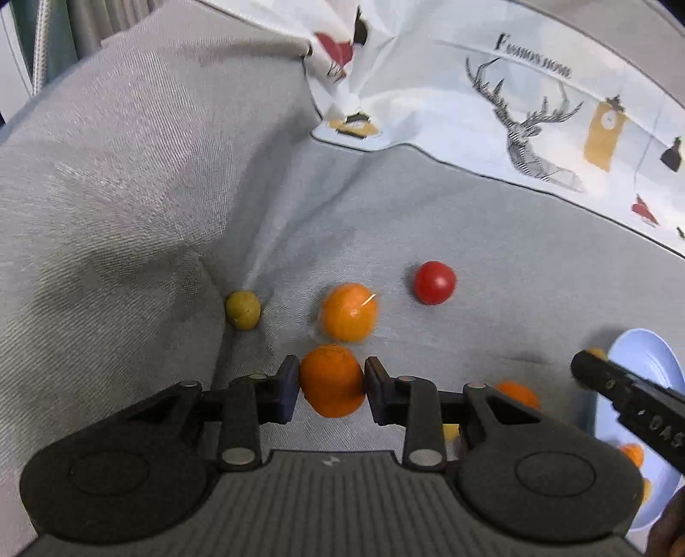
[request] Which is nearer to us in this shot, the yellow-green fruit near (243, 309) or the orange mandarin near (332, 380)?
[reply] The orange mandarin.
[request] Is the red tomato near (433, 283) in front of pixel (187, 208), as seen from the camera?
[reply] No.
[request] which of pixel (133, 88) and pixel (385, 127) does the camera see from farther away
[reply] Pixel (385, 127).
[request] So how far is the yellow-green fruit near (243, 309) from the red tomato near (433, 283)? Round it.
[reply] 0.14m.
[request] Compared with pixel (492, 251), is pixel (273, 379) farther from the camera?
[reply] No.
